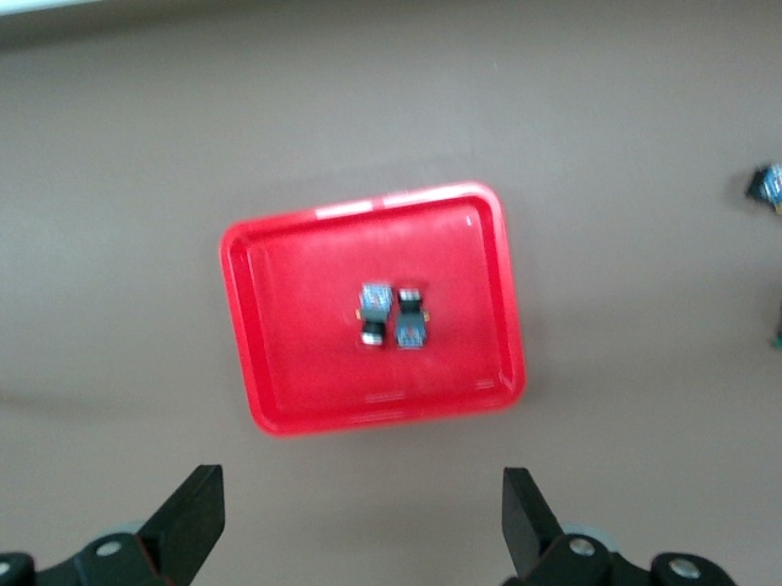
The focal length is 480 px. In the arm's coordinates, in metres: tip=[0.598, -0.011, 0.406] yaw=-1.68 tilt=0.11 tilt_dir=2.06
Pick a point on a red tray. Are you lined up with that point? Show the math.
Red tray: pixel (297, 267)
Where the gripper would land: (415, 302)
Error right in the picture ~ -0.145 m
Error up in the picture ~ 0.039 m
Picture right, in the arm's axes = (cos(yaw), sin(yaw)) = (cos(-1.68), sin(-1.68)) = (-0.109, -0.994)
Picture up, in the arm's axes = (-sin(yaw), cos(yaw)) = (0.994, -0.109)
Move = error right * picture right + error up * picture up = -0.145 * (-0.109, -0.994) + 0.039 * (0.994, -0.109) = (0.055, 0.140) m
Target = tip + move = (0.598, -0.011) + (0.055, 0.140) = (0.653, 0.129) m
Distance to move = sqrt(0.055**2 + 0.140**2) = 0.150 m
Lined up (within 0.02 m)? 0.150 >= 0.02, so no
